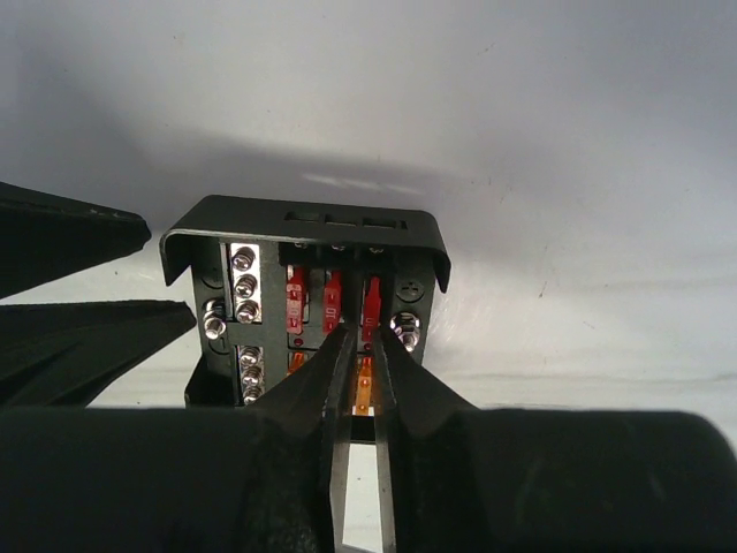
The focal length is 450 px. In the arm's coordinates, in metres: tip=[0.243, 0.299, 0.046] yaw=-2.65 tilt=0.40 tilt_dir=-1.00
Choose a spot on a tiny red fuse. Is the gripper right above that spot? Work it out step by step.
Tiny red fuse: pixel (295, 285)
Where the gripper would land: (355, 326)
Gap right in the picture ≈ -0.018 m
Gap up in the picture ≈ 0.017 m
Picture right, in the arm's axes = (cos(yaw), sin(yaw)) = (cos(-2.65), sin(-2.65)) = (-0.882, -0.472)
Picture up, in the arm's axes = (-sin(yaw), cos(yaw)) = (0.472, -0.882)
Move = gap right * picture right + gap up * picture up = -0.018 * (-0.882, -0.472) + 0.017 * (0.472, -0.882) = (0.024, -0.006) m
Target = tip + move = (0.243, 0.299) + (0.024, -0.006) = (0.267, 0.293) m
Length of the move = sqrt(0.024^2 + (-0.006)^2) = 0.025 m
Lined up (within 0.02 m)? 0.025 >= 0.02, so no
